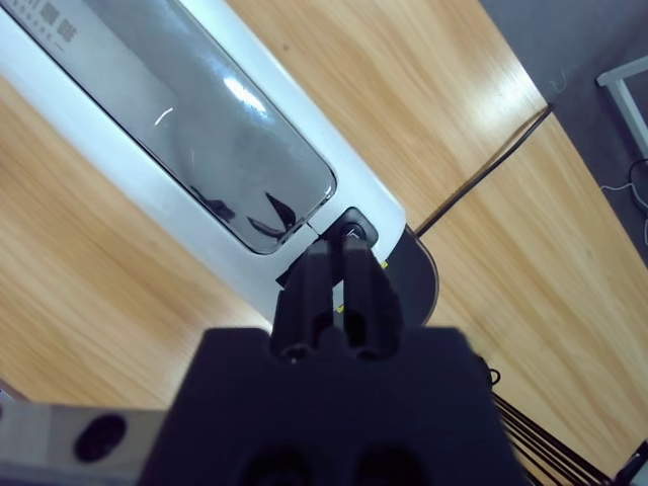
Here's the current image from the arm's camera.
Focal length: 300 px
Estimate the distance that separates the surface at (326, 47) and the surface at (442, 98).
It comes to 0.151 metres.

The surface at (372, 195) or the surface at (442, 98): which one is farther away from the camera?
The surface at (442, 98) is further.

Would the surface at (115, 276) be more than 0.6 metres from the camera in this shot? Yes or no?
No.

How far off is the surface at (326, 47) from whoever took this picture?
I'd say 0.333 metres.

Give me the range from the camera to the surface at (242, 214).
The camera is 0.125 metres from the surface at (242, 214).

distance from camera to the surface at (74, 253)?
Around 0.302 metres.

